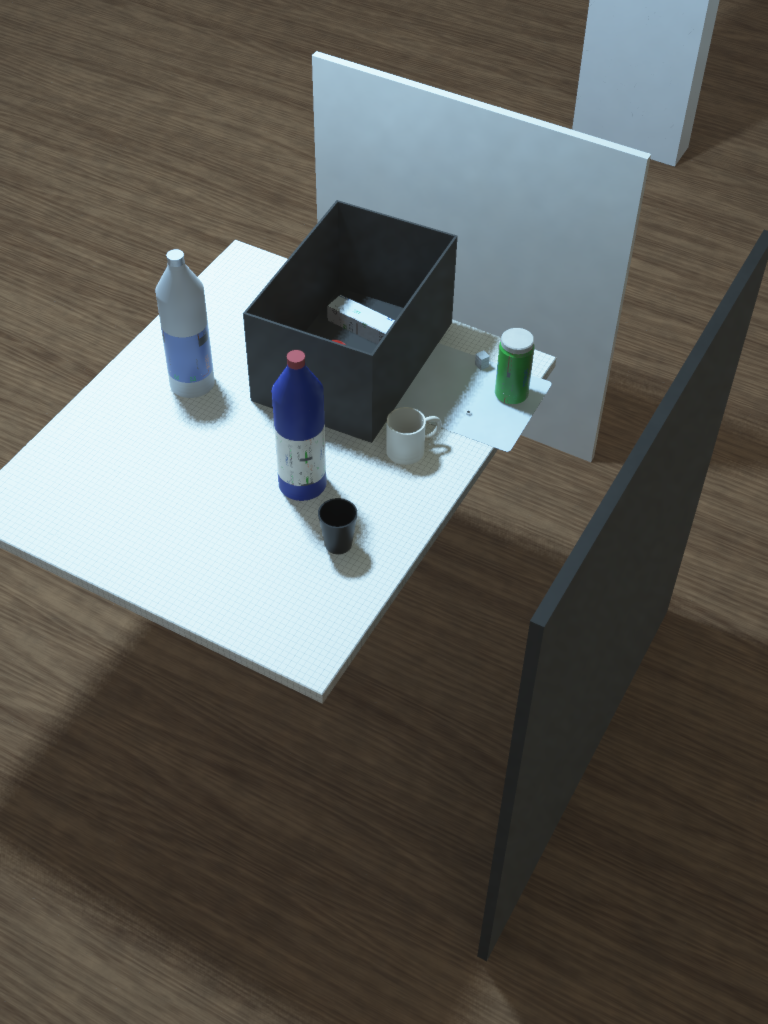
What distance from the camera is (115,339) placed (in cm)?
362.7

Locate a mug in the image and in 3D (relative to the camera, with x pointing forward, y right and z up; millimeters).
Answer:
(408, 435), at (2409, 44, 138)

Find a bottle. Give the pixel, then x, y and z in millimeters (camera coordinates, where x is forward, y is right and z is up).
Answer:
(299, 430), at (2269, -144, 139)

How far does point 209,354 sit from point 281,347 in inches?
7.14

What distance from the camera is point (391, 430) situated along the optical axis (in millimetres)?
2417

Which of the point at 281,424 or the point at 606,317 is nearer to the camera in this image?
the point at 281,424

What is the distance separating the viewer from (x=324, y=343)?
2.368 metres

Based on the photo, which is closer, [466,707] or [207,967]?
[207,967]

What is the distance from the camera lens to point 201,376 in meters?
2.545

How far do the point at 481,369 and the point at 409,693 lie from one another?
2.408 ft

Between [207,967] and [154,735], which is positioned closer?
[207,967]

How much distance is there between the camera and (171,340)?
247.2cm

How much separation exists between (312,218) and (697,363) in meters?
2.183

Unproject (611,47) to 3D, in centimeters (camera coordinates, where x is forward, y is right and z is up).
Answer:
(401.3, 68.5, 139.9)

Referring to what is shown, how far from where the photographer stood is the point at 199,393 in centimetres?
257.4

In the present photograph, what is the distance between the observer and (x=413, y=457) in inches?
96.72

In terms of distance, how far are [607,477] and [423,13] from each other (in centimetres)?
229.7

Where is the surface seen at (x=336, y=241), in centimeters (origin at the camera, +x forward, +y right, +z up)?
(269.4, -9.6, 54.7)

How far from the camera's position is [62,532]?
7.712 feet
